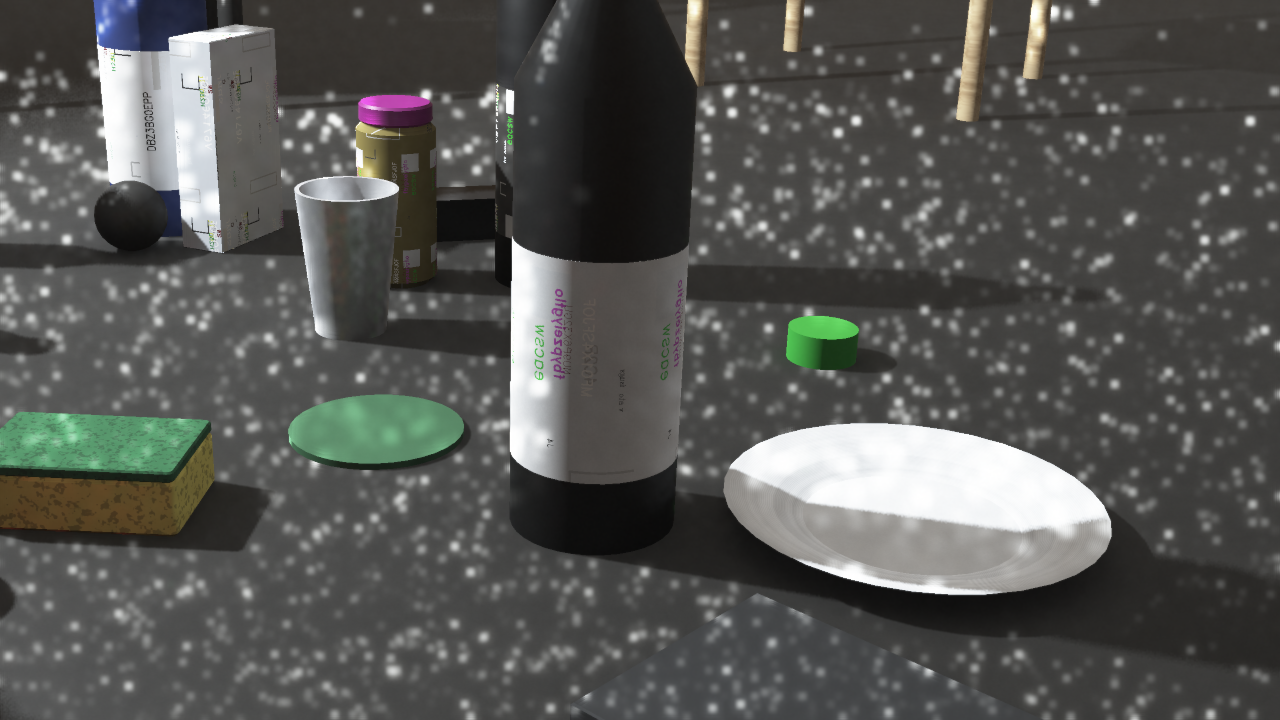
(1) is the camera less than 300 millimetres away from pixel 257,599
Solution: No.
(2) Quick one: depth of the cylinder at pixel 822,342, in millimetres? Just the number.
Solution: 1003
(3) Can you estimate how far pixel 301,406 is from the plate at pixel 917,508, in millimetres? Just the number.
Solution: 381
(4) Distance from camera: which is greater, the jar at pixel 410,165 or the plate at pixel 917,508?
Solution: jar
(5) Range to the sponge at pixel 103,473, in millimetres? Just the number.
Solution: 736
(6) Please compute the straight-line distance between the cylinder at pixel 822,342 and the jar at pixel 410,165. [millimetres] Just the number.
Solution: 339
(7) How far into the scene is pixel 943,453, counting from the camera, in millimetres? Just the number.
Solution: 856
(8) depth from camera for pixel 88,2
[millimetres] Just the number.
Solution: 2524
